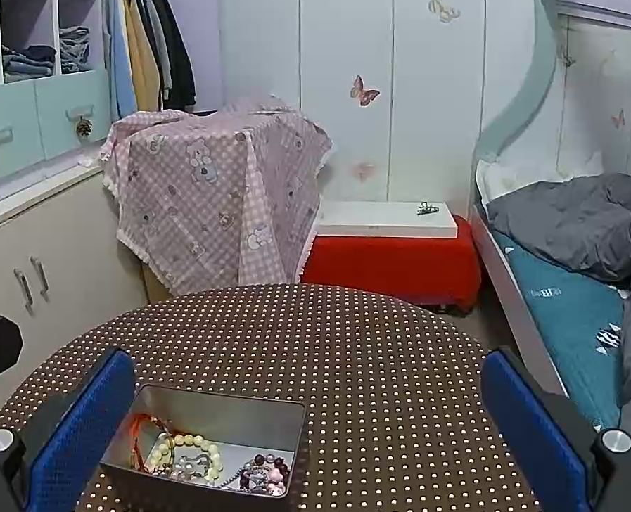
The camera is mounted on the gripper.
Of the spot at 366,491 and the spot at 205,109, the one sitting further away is the spot at 205,109.
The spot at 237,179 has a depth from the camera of 3.9 ft.
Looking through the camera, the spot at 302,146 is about 5.1 ft away.
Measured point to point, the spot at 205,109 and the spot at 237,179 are 2.3 ft apart.
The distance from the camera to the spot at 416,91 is 5.5 ft.
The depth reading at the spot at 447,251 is 5.1 ft.
